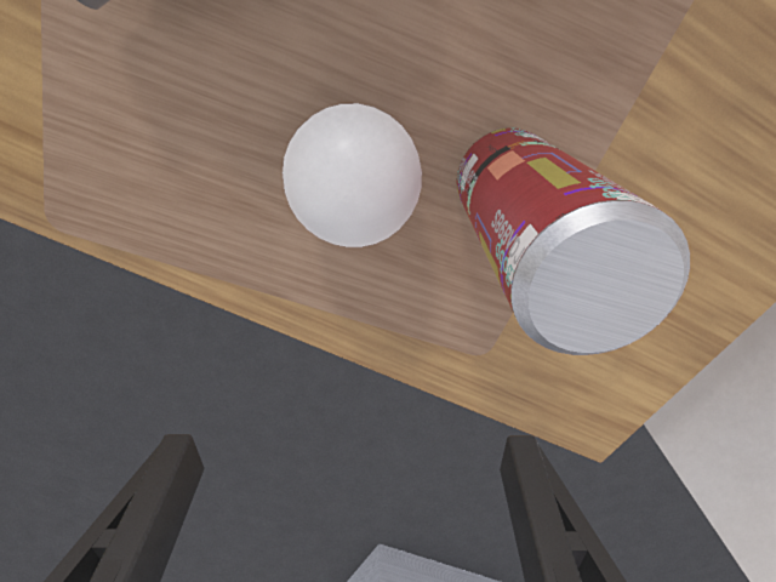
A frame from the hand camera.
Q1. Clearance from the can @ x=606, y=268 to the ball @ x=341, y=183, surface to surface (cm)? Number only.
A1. 2.2

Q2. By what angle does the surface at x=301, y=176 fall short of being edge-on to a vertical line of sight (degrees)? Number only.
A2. 49

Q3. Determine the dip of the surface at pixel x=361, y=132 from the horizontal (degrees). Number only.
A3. 50

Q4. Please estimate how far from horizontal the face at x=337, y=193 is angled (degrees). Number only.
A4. 9

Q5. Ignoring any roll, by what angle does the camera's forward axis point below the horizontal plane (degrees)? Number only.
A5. 61

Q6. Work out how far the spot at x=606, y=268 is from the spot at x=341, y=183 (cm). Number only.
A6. 10.7

